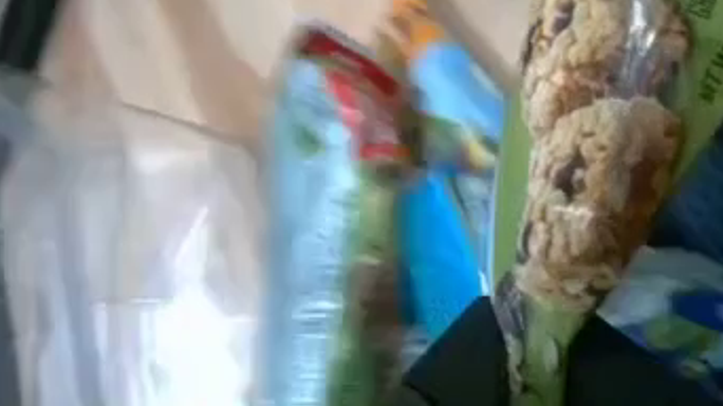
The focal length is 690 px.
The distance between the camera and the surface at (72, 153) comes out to 0.506m.
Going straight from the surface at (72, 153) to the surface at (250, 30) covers 0.240m.
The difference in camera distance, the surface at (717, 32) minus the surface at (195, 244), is -0.273m.
